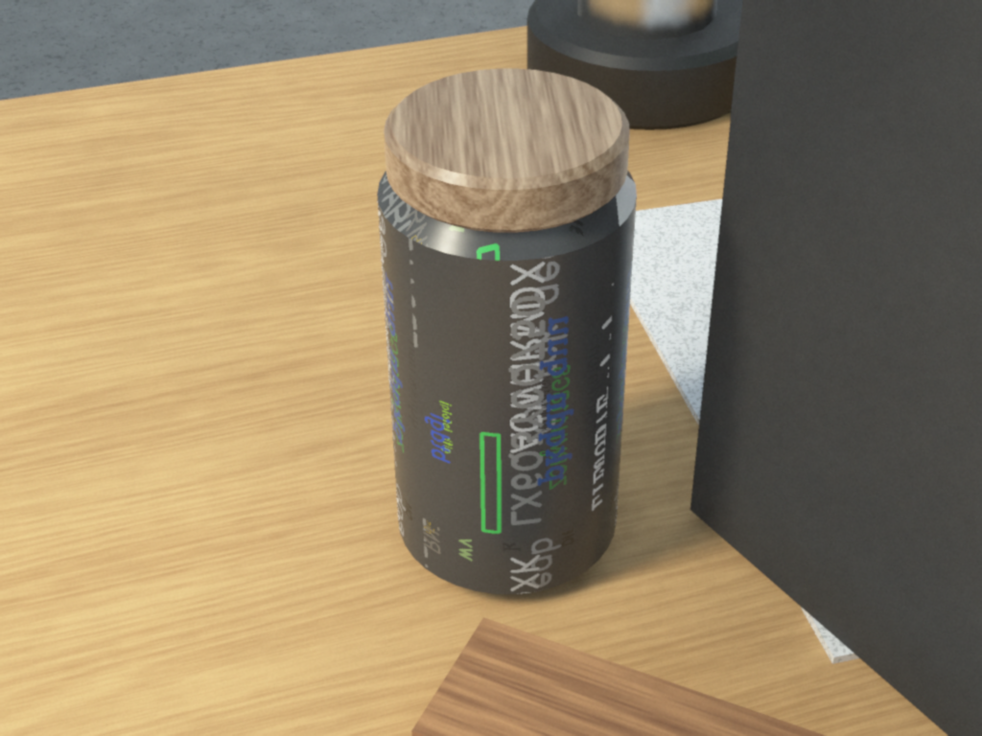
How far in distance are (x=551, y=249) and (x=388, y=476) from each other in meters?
0.142

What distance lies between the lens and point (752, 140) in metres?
0.364

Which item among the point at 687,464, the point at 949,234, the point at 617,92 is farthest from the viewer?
the point at 617,92

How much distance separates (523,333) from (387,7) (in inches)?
95.01

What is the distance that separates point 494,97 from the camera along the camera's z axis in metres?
0.373

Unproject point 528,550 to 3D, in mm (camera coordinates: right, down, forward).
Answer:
(11, 51, 409)

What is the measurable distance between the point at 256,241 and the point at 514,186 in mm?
260

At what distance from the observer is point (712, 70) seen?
25.02 inches

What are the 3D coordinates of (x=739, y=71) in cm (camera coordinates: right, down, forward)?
(6.1, -7.3, 35.9)

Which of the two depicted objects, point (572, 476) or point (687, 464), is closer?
point (572, 476)

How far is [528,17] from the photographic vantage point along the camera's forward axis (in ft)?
2.204

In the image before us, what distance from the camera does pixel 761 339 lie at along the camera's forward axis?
390mm

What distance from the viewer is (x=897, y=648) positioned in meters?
0.388

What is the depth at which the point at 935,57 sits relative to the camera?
305 mm

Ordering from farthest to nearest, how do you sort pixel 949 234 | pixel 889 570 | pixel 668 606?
pixel 668 606, pixel 889 570, pixel 949 234

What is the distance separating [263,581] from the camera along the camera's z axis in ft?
1.419

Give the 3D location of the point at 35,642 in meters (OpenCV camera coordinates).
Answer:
(-0.130, 0.078, 0.414)

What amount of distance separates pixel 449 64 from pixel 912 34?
41.9cm

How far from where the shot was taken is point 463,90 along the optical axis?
1.234 ft

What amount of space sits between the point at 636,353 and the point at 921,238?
19.9 cm

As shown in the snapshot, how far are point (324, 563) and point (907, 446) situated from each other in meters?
0.178

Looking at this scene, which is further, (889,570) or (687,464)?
(687,464)
